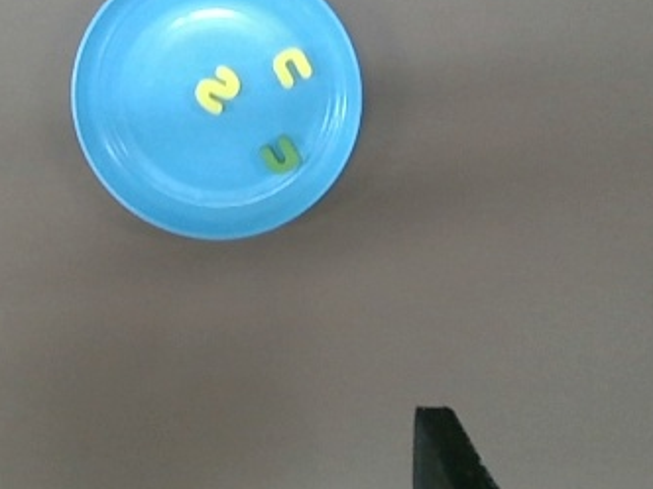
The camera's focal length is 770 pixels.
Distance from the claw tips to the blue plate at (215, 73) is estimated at 38.1 cm.
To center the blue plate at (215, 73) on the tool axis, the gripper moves 0.7 cm left and 7.3 cm up.
